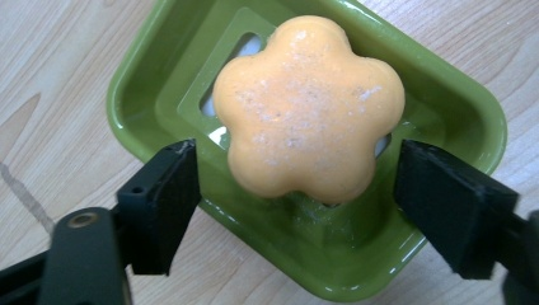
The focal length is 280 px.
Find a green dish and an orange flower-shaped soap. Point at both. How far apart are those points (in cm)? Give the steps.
Green dish: pixel (341, 248), depth ≈ 12.2 cm
Orange flower-shaped soap: pixel (309, 98), depth ≈ 7.6 cm
Gap across the image ≈ 6.1 cm
Depth gap = 12.2 - 7.6 = 4.6 cm
Total distance = √(gap across the image² + depth gap²) = √(6.1² + 4.6²) = 7.6 cm
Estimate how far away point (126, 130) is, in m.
0.10
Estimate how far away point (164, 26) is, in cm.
9.4
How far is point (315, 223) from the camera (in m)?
0.13
